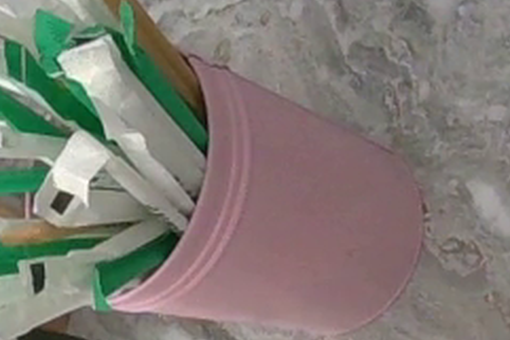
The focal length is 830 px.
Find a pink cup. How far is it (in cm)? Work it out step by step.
Position in the image: (303, 237)
Endpoints: (250, 322), (318, 118)
Span in pixels = sqrt((318 - 250)**2 + (322 - 118)**2) = 215 px
True span ~ 9.1 cm
Distance = focal length * true span / span in pixels = 830 * 9.1 / 215 = 35.1 cm
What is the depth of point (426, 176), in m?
0.402
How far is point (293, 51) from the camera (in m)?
0.467
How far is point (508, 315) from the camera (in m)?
0.366
